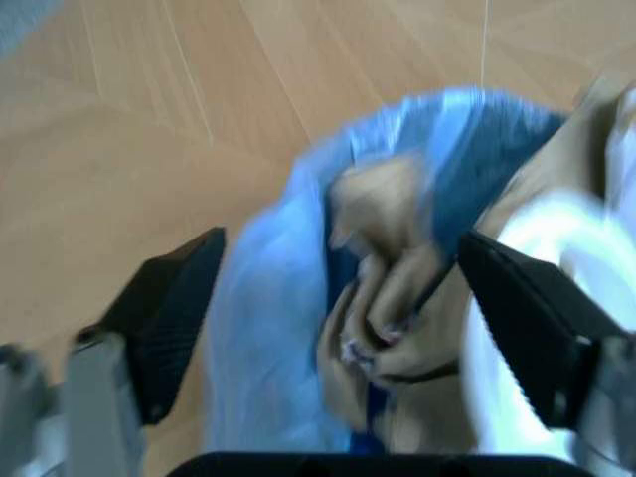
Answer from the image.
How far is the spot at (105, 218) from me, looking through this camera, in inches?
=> That's 17 in.
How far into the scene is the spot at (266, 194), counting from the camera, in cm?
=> It's about 47 cm away.
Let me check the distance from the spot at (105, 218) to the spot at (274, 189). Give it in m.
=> Around 0.24 m.
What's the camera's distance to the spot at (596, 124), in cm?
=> The camera is 15 cm from the spot at (596, 124).
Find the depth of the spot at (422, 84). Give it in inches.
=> Depth: 22 in.
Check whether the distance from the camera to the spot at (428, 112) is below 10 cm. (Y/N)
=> N
